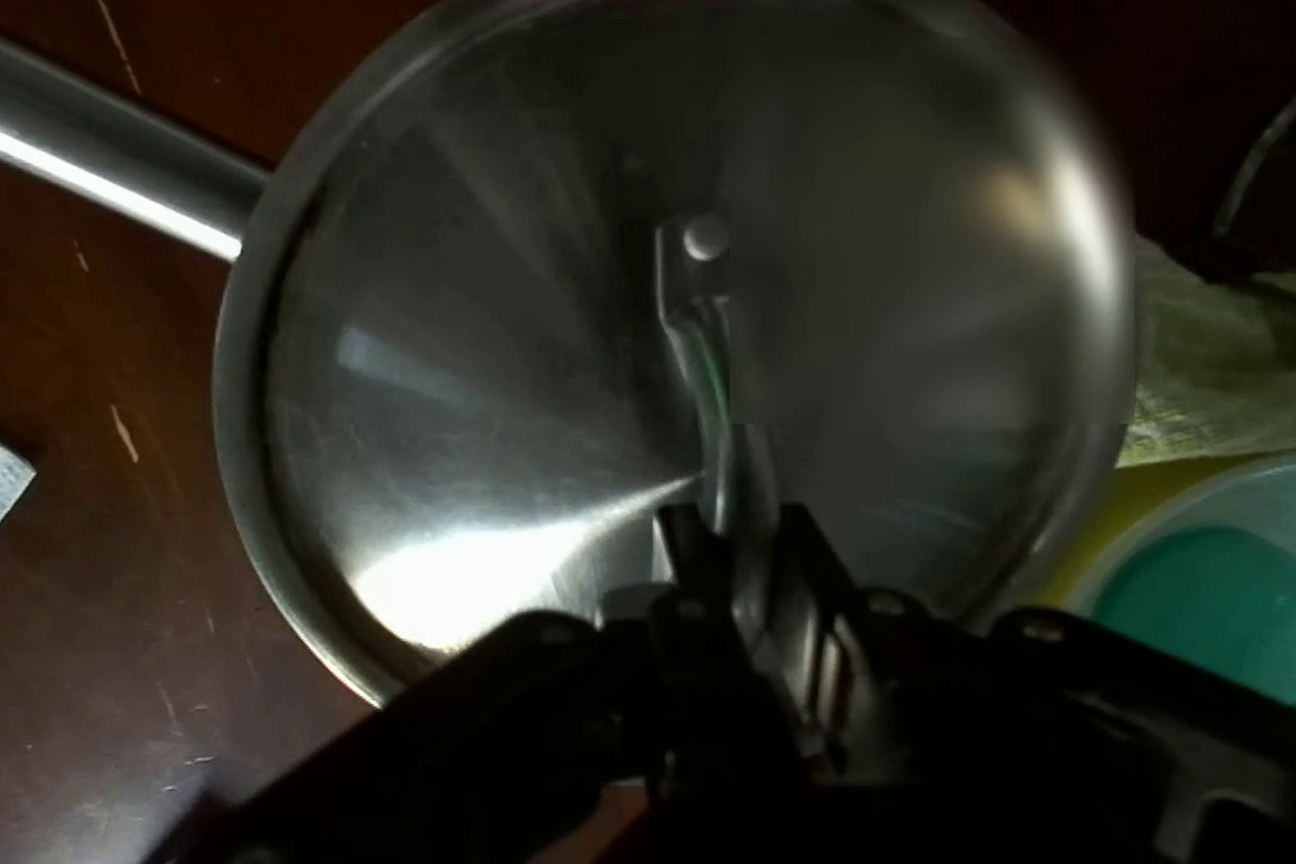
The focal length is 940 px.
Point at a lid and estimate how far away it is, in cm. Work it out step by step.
Position in the image: (462, 438)
Edges: (217, 379), (1124, 248)
Span in pixels = √((1124 − 217)² + (379 − 248)²) = 916 px
True span ≈ 17.2 cm
Distance from the camera = focal length × true span / span in pixels = 940 × 17.2 / 916 = 17.7 cm
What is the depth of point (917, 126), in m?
0.169
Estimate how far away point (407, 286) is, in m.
0.173
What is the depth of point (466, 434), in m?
0.184
